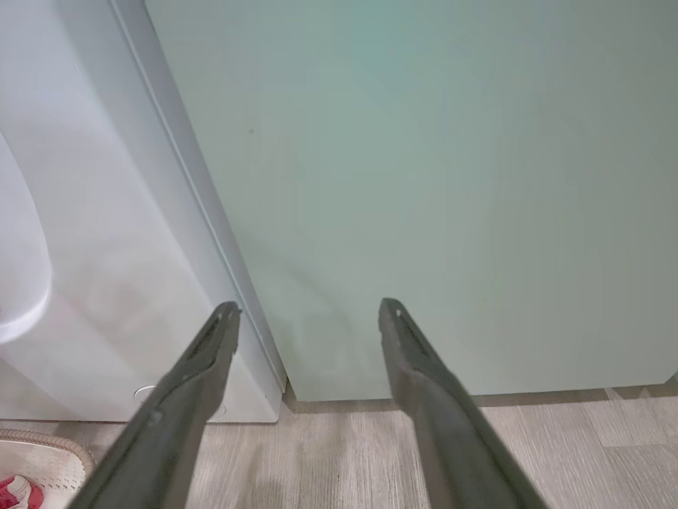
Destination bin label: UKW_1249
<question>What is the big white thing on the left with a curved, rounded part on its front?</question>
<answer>It looks like a front-loading washing machine.</answer>
<question>Which one is deeper in the image, the spot at <189, 324> or the white front-loading washing machine @ <88, 268>?</question>
<answer>the spot at <189, 324></answer>
<question>From where the camera stands, is the spot at <490, 132> or the spot at <188, 225> closer?</question>
<answer>the spot at <490, 132></answer>
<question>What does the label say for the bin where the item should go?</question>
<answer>UKW_1249</answer>
<question>Say which is more distant from the camera: the spot at <592, 149> or the spot at <390, 456>.</question>
<answer>the spot at <390, 456></answer>
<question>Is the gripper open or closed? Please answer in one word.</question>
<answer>Open</answer>
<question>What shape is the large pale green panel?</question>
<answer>It is flat with straight edges, like a rectangle.</answer>
